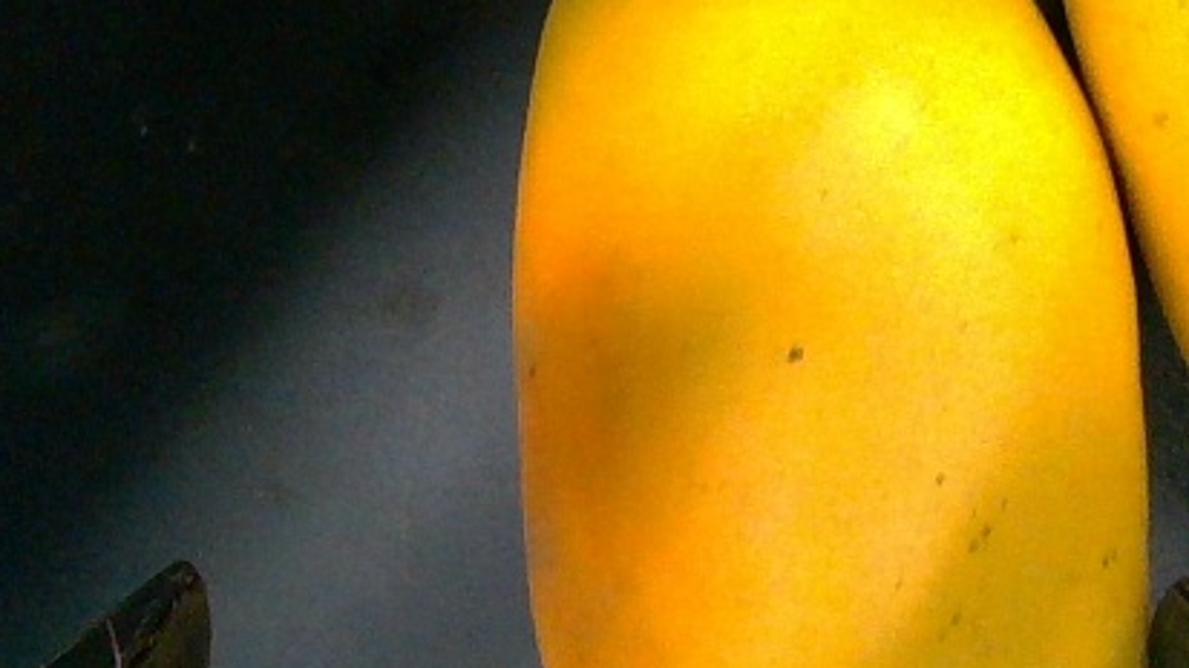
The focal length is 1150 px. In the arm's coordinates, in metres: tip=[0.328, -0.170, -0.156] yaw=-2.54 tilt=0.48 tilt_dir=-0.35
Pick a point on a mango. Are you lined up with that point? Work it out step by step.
Mango: pixel (833, 430)
Where the gripper would land: (675, 613)
Offset right in the picture ≈ 0.013 m
Offset up in the picture ≈ 0.019 m
Picture right, in the arm's axes = (cos(yaw), sin(yaw)) = (cos(-2.54), sin(-2.54)) = (-0.824, -0.566)
Picture up, in the arm's axes = (-sin(yaw), cos(yaw)) = (0.566, -0.824)
Move = offset right * picture right + offset up * picture up = 0.013 * (-0.824, -0.566) + 0.019 * (0.566, -0.824) = (0.000, -0.023) m
New position = tip + move = (0.328, -0.170) + (0.000, -0.023) = (0.328, -0.193) m
Distance to move = sqrt(0.000^2 + (-0.023)^2) = 0.023 m
Lined up (within 0.02 m)? 0.023 >= 0.02, so no
